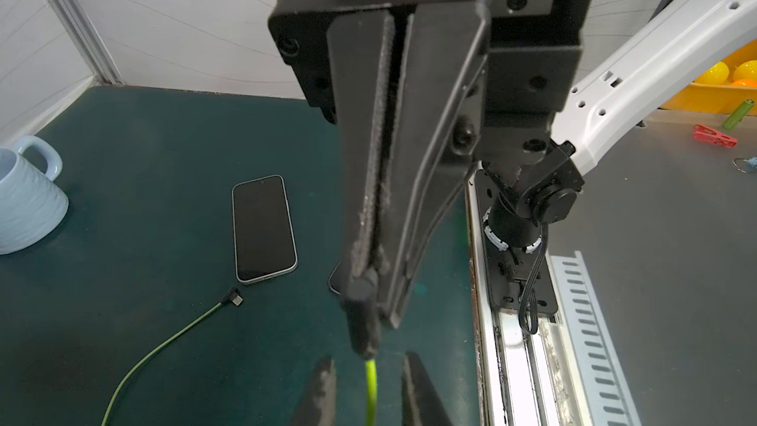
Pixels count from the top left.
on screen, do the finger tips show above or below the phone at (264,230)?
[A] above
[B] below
[B] below
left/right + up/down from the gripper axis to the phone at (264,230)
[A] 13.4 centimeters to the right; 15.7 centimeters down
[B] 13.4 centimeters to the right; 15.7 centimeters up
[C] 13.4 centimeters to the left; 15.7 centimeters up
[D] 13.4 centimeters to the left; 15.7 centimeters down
[D] 13.4 centimeters to the left; 15.7 centimeters down
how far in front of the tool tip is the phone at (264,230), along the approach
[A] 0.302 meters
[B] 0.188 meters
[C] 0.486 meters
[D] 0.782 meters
[A] 0.302 meters
